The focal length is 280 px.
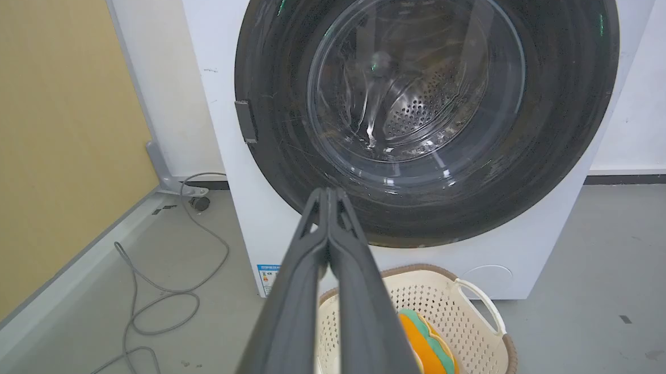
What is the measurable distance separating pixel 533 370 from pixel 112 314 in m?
0.952

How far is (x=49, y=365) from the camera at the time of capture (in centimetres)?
57.5

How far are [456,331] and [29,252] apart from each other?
0.970 metres

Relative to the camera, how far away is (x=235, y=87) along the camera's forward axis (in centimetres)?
37.9

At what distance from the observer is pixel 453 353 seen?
1.719ft

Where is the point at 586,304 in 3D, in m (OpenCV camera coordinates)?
(0.584, 0.272, 0.616)

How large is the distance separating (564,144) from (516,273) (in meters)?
0.312

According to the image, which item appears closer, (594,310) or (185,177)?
(594,310)

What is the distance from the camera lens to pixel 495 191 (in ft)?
1.399

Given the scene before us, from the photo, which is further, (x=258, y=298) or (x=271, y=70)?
(x=258, y=298)

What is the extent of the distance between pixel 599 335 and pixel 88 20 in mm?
1489

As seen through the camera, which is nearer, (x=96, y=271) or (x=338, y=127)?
(x=338, y=127)

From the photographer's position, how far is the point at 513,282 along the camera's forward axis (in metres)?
0.581

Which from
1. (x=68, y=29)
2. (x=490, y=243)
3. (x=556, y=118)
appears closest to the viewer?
(x=556, y=118)

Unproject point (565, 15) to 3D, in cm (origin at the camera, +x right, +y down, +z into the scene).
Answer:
(26.4, -19.5, 29.5)

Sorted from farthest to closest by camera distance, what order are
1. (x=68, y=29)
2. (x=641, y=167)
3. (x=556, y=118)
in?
1. (x=641, y=167)
2. (x=68, y=29)
3. (x=556, y=118)

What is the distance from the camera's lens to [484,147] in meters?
0.436

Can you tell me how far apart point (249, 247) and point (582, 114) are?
58.7 cm

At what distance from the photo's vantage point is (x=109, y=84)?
2.718ft

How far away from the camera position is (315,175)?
0.451m

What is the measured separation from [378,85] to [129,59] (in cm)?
92.9

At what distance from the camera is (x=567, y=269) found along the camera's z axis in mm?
705

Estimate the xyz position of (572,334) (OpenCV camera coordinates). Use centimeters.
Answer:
(50.2, 31.1, 56.3)
